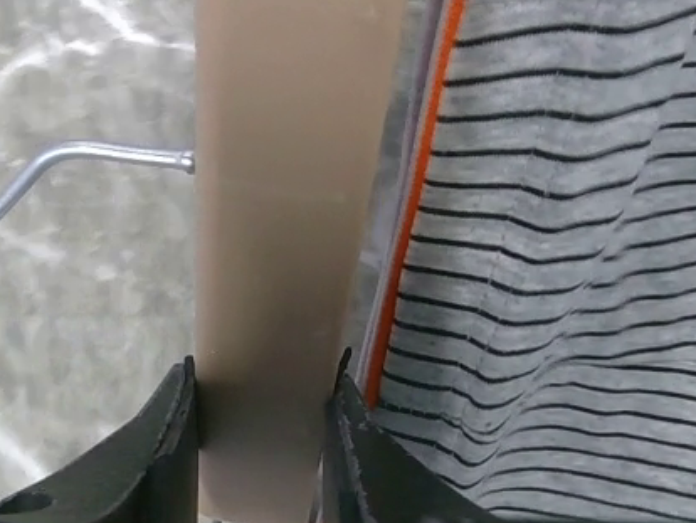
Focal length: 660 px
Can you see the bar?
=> Yes
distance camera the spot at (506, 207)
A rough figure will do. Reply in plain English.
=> Looks like 5 inches.
